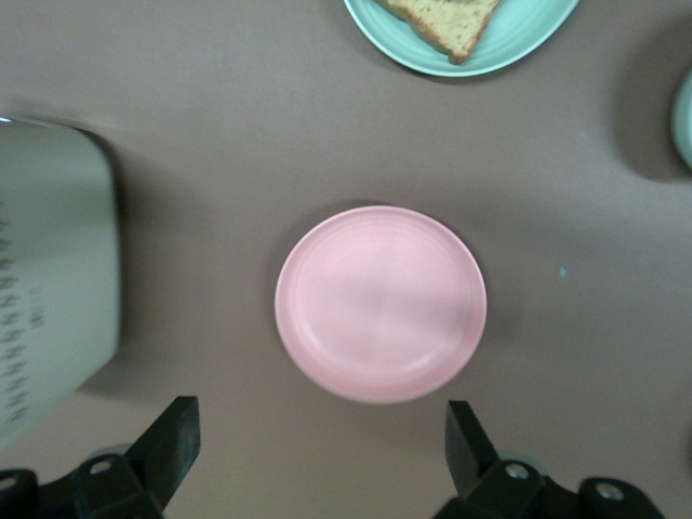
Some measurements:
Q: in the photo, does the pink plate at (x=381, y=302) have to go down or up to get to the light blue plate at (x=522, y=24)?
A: Up.
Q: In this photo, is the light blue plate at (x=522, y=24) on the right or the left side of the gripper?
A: Right.
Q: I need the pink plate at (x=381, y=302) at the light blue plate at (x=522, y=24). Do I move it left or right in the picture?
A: Right.
